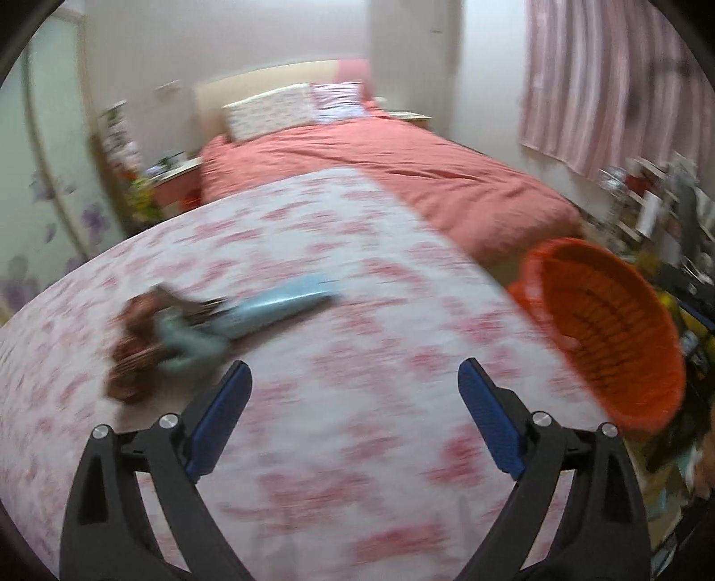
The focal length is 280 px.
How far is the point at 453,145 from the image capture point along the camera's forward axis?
52.68 inches

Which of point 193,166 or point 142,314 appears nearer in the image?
point 142,314

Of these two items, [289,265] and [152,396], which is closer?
[152,396]

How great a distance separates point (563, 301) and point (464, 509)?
1.162 feet

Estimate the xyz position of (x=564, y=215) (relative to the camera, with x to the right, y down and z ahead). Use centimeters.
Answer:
(83.8, -31.1, 83.6)

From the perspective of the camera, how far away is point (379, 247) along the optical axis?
25.7 centimetres

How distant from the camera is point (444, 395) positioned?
152 mm

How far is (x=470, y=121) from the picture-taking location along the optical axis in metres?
2.312

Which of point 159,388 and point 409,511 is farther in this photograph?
point 159,388

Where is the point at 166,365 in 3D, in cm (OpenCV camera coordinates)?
(-11.9, 4.6, 13.9)

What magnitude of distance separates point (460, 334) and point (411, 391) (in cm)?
5.7

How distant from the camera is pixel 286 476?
0.121 m

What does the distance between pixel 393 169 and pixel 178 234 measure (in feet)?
3.112

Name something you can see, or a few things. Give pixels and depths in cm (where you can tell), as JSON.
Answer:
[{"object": "basket", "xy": [603, 330]}, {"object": "light-blue wrapper", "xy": [272, 310], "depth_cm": 18.9}, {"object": "pink-patterned cloth", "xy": [357, 423], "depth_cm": 14.3}]

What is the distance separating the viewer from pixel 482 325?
18.7cm

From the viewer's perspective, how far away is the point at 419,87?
212.7cm

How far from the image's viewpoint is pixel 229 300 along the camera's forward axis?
216mm

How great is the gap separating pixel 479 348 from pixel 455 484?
9.4cm
